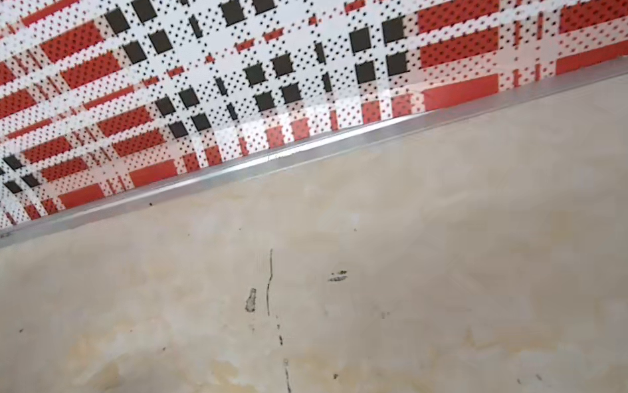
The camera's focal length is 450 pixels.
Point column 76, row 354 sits 381 mm from the camera.
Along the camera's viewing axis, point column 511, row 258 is 360 mm out.
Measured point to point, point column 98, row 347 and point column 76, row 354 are 25 mm apart.
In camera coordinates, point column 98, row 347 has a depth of 380 mm.
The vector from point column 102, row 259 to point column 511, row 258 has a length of 386 mm.
